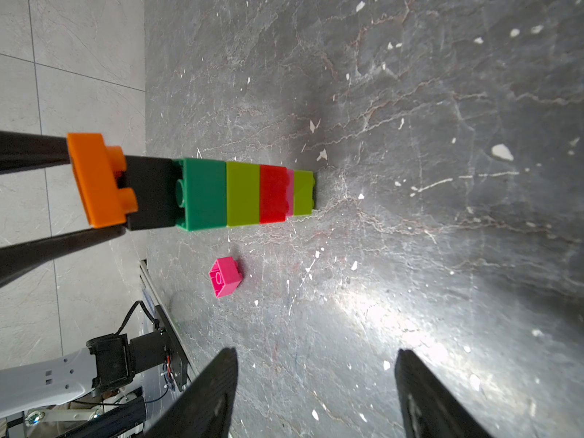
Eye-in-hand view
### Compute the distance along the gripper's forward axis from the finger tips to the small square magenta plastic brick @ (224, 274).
6.1 inches.

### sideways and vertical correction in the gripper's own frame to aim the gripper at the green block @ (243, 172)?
1.7 inches left / 1.9 inches up.

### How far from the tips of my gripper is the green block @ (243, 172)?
3.7 inches.

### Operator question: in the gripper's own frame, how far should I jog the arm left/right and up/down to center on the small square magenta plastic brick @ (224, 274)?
4.3 inches left / 3.3 inches down.

